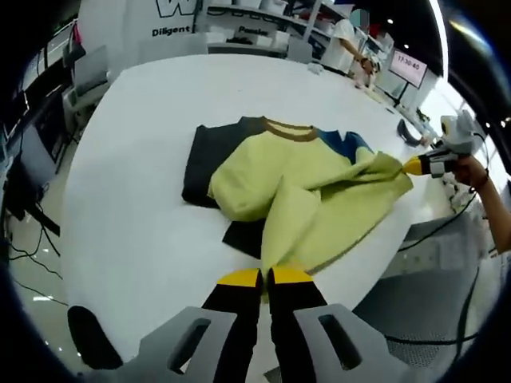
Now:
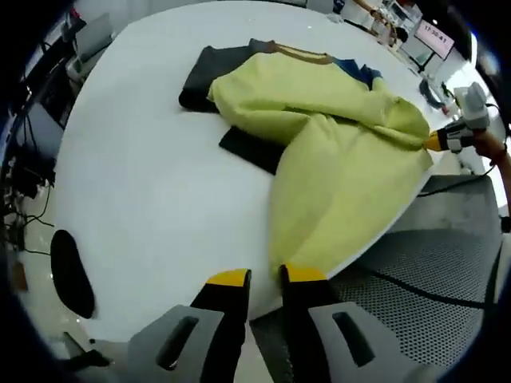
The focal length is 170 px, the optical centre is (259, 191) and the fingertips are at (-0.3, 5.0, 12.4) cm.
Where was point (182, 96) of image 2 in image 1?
[185, 193]
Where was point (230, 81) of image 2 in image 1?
[227, 175]
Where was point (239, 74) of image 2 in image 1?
[234, 165]
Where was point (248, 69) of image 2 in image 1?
[242, 158]
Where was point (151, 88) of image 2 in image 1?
[149, 171]
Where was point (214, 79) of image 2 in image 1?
[212, 174]
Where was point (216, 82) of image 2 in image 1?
[214, 178]
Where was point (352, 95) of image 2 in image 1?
[337, 171]
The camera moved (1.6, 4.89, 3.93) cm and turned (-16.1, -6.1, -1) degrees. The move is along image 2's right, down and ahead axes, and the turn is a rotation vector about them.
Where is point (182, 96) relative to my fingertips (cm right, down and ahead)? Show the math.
In image 1: (185, 193)
Lens distortion: too large to triangulate
Depth ≈ 15.7 cm
Right of the camera ≈ -8.7 cm
Down from the camera ≈ -10.9 cm
From the fingertips = (right, down, depth) − fingertips = (-8.7, -10.9, 15.7) − (-0.3, 5.0, 12.4) = (-8.4, -15.9, 3.3) cm
If I closed now, would that point be between the fingertips? no
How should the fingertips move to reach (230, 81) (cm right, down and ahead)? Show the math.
In image 1: (227, 175)
Lens distortion: too large to triangulate
Depth ≈ 16.4 cm
Right of the camera ≈ -3.3 cm
Down from the camera ≈ -12.6 cm
From the fingertips = (right, down, depth) − fingertips = (-3.3, -12.6, 16.4) − (-0.3, 5.0, 12.4) = (-3.0, -17.6, 4.0) cm
If I closed now, would that point be between the fingertips? no
